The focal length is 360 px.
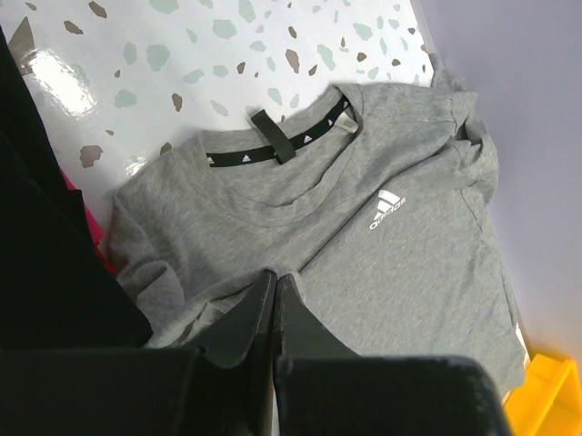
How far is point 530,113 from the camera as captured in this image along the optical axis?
0.399 m

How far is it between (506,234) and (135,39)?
56.6 centimetres

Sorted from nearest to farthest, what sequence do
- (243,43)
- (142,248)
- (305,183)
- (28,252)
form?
(28,252)
(142,248)
(243,43)
(305,183)

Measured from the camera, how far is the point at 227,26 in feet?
0.894

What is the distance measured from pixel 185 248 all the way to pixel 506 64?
1.254ft

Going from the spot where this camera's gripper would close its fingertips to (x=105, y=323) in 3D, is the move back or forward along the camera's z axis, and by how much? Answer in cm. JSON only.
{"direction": "forward", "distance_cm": 3.0}

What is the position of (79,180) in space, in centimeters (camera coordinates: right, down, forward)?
(-14.7, -2.8, 23.8)

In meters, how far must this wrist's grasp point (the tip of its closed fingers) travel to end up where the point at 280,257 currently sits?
0.183

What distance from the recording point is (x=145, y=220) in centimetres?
26.5

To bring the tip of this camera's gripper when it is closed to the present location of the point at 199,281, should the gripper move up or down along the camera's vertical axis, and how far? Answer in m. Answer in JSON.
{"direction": "down", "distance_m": 0.026}

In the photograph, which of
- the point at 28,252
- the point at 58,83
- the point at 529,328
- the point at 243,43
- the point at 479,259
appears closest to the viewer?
the point at 28,252

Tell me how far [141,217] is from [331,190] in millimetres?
180

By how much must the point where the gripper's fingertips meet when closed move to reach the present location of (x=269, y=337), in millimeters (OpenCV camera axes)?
(2, 4, -63)

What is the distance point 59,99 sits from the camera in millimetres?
224

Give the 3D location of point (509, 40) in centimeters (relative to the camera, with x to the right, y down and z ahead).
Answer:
(22.0, -18.6, 36.1)

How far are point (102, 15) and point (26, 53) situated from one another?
0.051 m

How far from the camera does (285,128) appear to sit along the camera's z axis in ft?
1.030

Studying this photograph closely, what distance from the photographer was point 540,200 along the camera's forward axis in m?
0.472

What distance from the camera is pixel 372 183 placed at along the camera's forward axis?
0.369 metres

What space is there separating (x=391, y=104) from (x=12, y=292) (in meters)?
0.351

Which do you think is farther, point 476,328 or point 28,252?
point 476,328

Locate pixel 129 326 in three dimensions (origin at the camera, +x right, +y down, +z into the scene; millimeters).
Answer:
(-87, 55, 183)

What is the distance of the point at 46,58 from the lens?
8.53 inches

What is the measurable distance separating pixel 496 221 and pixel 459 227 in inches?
4.35

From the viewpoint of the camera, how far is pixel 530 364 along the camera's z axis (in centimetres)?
70.7

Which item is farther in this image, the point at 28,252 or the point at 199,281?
the point at 199,281
